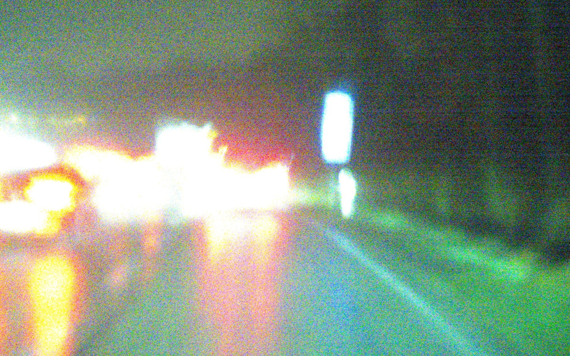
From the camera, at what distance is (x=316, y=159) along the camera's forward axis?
3309 centimetres

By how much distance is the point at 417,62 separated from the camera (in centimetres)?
3280

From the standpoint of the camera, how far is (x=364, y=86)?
108ft

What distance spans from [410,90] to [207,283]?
21233 millimetres

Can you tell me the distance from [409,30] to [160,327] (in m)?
24.1

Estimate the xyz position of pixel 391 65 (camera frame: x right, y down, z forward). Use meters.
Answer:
(3.28, -3.43, 32.80)

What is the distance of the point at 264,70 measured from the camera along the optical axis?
32856mm

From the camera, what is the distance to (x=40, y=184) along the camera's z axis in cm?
1658

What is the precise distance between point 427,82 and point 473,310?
22876 millimetres

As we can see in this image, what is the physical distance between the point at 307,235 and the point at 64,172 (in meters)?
17.1

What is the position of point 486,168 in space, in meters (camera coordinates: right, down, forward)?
(6.80, -0.33, 36.06)

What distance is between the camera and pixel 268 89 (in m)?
33.0

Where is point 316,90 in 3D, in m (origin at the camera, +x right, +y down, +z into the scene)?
(0.97, -2.70, 33.03)

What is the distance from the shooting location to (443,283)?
12621 millimetres

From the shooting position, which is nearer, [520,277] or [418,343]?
[418,343]

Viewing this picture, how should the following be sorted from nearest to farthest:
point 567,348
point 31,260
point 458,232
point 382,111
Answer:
point 567,348 → point 31,260 → point 458,232 → point 382,111

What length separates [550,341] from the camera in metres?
8.54

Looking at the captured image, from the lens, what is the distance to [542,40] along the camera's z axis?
90.4ft

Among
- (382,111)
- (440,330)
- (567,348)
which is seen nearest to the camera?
(567,348)

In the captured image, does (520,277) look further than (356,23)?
No

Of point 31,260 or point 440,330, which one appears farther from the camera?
point 31,260

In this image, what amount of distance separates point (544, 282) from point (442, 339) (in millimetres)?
3920

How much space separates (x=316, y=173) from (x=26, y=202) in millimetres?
17283
